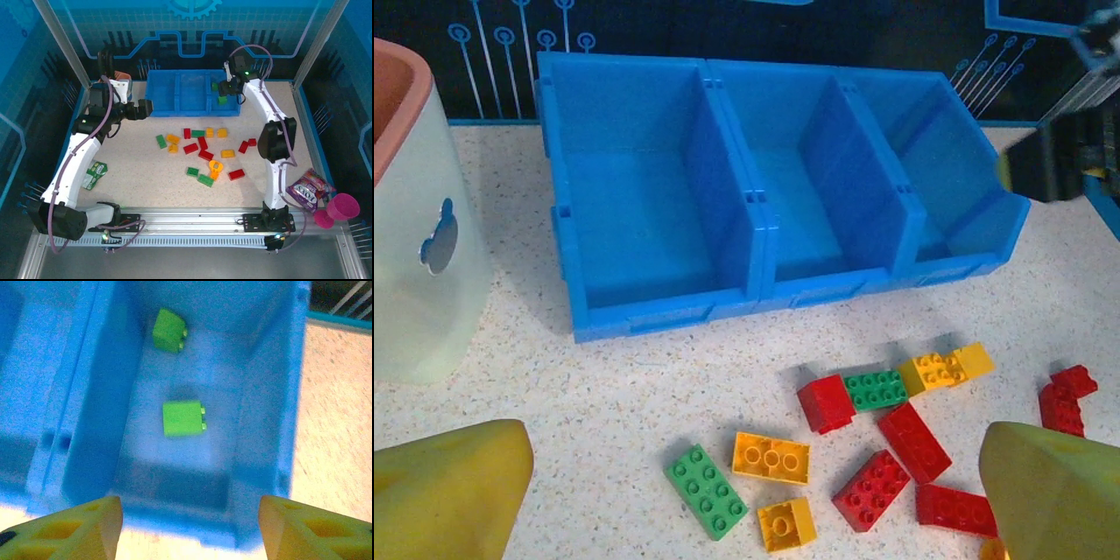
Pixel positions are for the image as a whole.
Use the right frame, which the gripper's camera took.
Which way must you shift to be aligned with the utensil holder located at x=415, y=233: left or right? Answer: Left
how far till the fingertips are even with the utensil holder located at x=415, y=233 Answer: Around 15.7 centimeters
